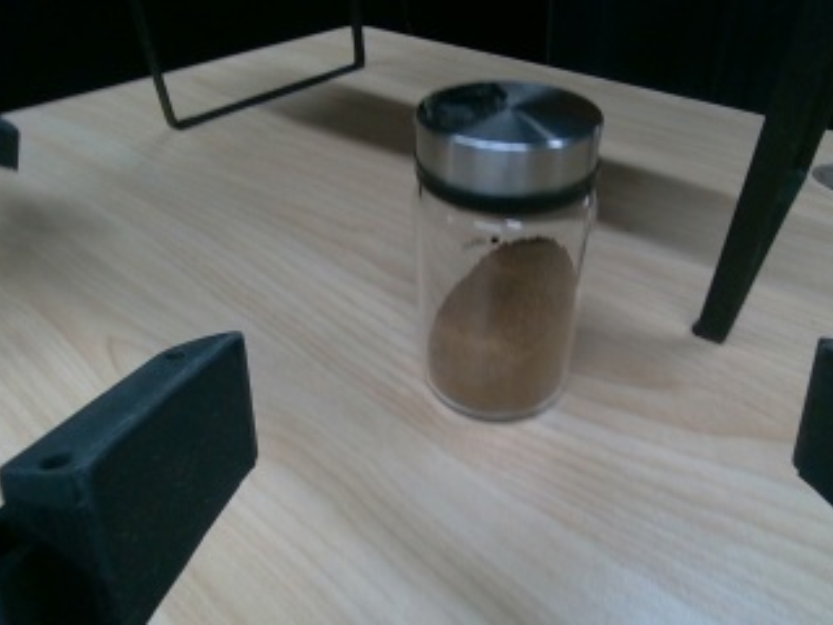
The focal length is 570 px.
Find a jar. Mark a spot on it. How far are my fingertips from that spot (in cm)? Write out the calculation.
Where the fingertips would meet: at (517, 345), depth ≈ 11.2 cm
Jar: at (506, 134), depth ≈ 13.2 cm
Ahead = object depth - fingertip depth = 13.2 - 11.2 = 2.0 cm
Right of the fingertips ≈ -0.1 cm
Down from the fingertips ≈ -4.8 cm
Distance = √(ahead² + right² + down²) = √(2.0² + (-0.1)² + (-4.8)²) = 5.2 cm
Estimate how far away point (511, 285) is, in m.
0.148
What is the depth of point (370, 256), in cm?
24.0
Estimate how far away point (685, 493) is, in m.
0.154
